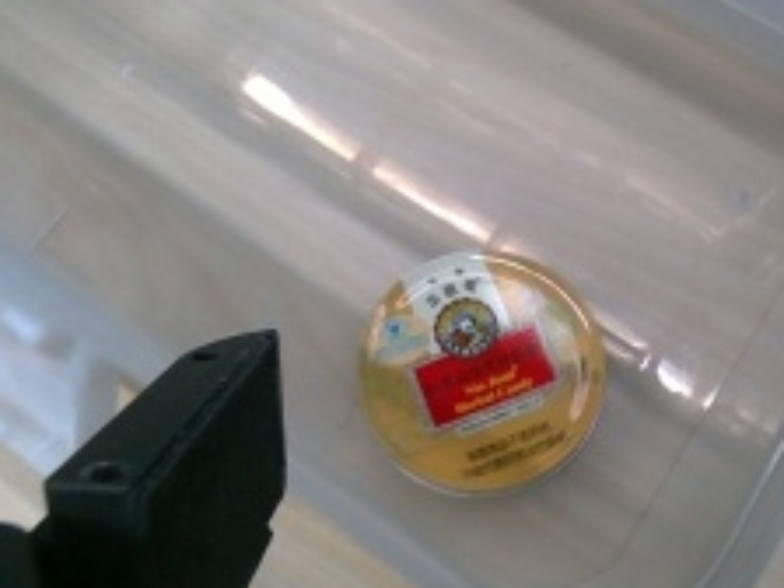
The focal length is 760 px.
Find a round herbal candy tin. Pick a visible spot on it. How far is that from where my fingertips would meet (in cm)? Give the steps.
Where the fingertips would meet: pixel (545, 362), depth ~ 11.2 cm
Round herbal candy tin: pixel (484, 348), depth ~ 21.7 cm
Forward = object depth - fingertip depth = 21.7 - 11.2 = 10.5 cm
Right of the fingertips ~ -0.9 cm
Down from the fingertips ~ 0.2 cm
Straight-line distance = sqrt(forward**2 + right**2 + down**2) = sqrt(10.5**2 + (-0.9)**2 + 0.2**2) = 10.5 cm
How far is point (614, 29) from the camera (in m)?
0.281
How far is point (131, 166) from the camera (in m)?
0.264
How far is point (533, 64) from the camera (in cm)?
27.6
